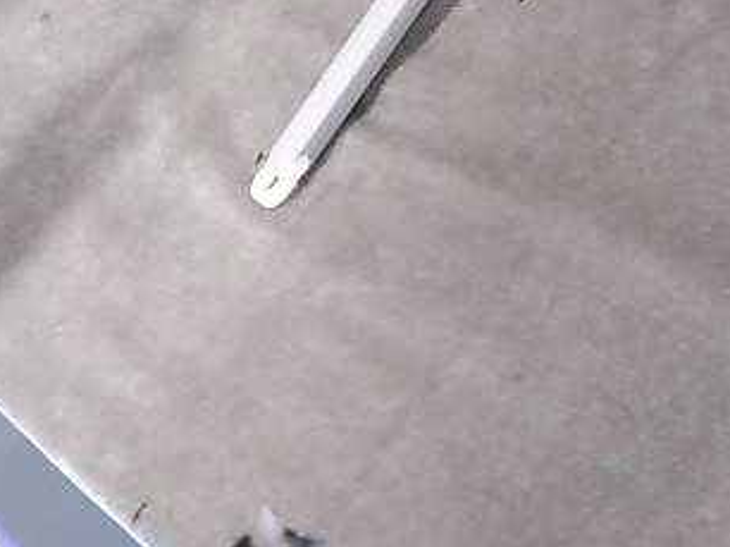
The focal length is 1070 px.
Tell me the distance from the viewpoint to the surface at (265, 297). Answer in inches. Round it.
Approx. 16 inches.

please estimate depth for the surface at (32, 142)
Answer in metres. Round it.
Approx. 0.54 metres.

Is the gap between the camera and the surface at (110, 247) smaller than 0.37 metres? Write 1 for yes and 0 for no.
0

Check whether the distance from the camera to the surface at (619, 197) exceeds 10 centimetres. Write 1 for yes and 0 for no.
1

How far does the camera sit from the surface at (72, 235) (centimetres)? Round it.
Approx. 49 centimetres.

